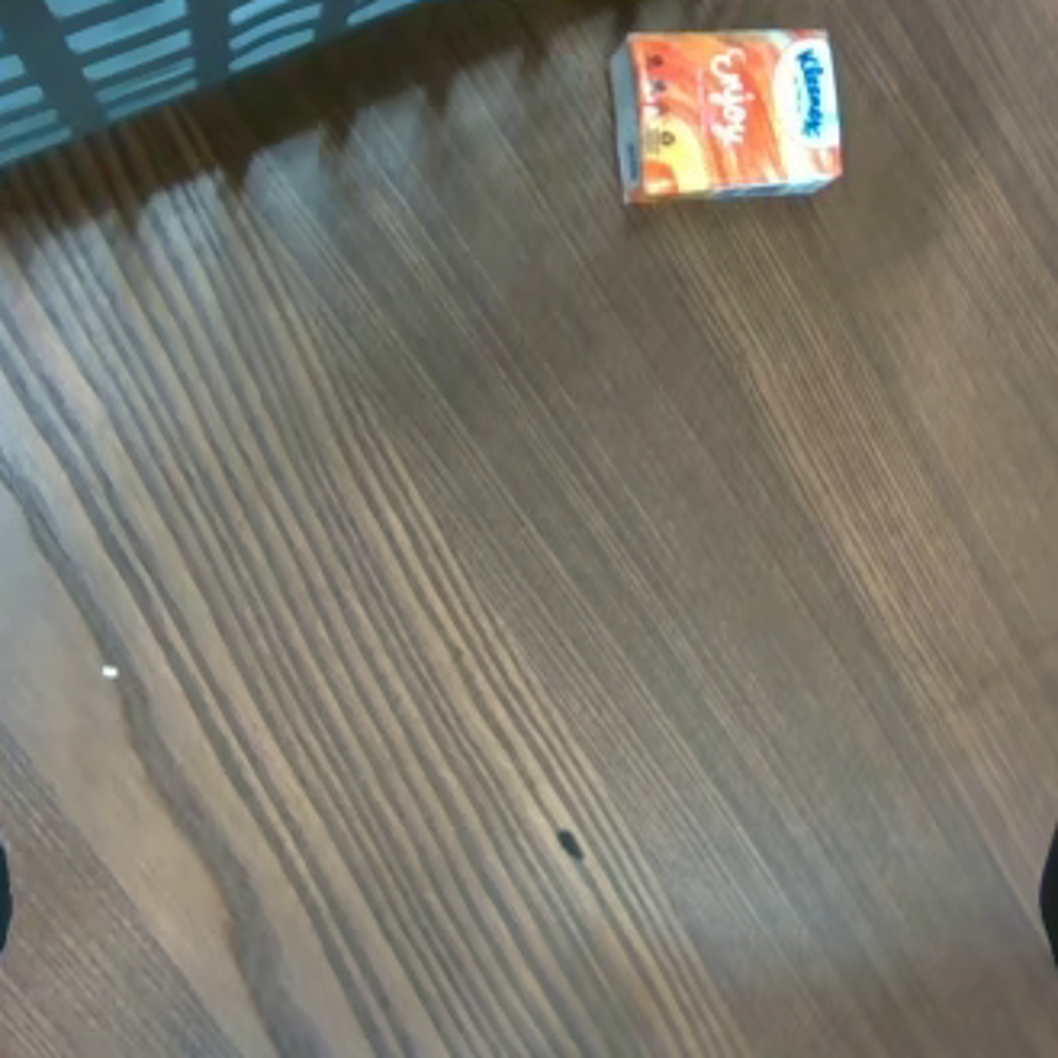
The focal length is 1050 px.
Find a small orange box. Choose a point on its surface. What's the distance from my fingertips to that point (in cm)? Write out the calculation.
Where the fingertips would meet: at (515, 851), depth ≈ 9.5 cm
Small orange box: at (728, 94), depth ≈ 34.6 cm
Forward = object depth - fingertip depth = 34.6 - 9.5 = 25.1 cm
Right of the fingertips ≈ 6.8 cm
Down from the fingertips ≈ -16.2 cm
Straight-line distance = √(forward² + right² + down²) = √(25.1² + 6.8² + (-16.2)²) = 30.6 cm
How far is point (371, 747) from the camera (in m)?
0.351
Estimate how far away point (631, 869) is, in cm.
37.2
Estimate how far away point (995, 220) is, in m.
0.401
